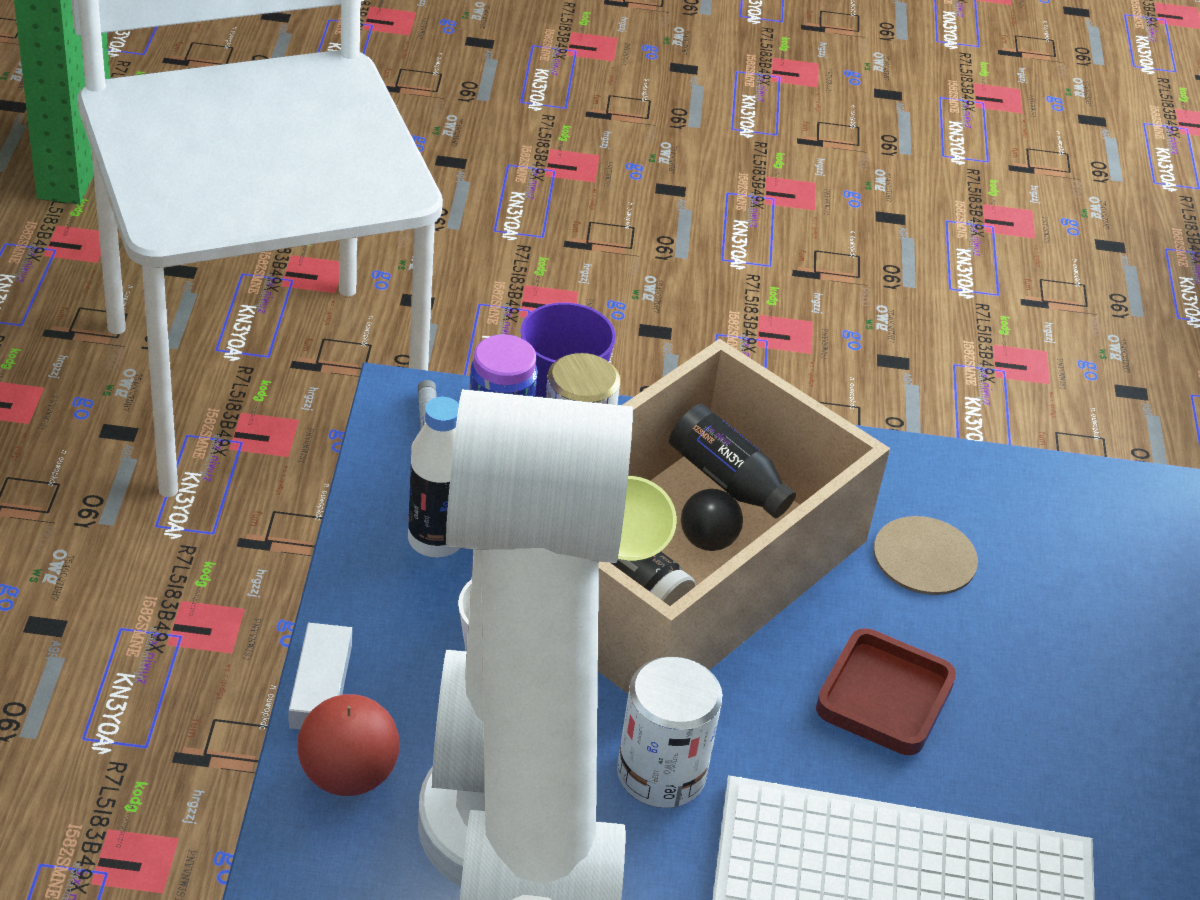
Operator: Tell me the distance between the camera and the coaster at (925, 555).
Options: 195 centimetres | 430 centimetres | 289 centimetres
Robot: 195 centimetres
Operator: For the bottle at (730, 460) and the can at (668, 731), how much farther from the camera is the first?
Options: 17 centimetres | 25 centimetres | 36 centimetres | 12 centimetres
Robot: 25 centimetres
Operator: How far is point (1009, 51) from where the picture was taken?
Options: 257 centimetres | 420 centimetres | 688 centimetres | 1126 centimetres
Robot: 420 centimetres
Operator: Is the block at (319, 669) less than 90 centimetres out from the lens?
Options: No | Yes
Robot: No
